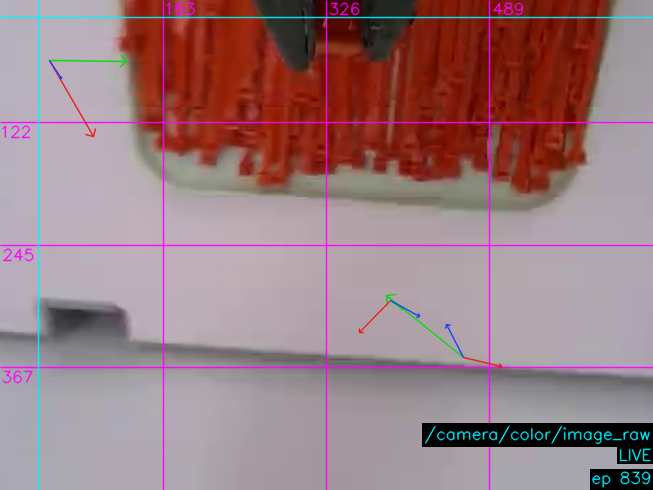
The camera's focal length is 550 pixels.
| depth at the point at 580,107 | 30cm. |
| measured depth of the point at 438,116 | 31cm. |
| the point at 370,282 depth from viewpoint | 37cm. |
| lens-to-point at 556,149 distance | 31cm. |
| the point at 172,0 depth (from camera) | 30cm. |
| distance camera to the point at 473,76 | 30cm. |
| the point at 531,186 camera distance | 33cm. |
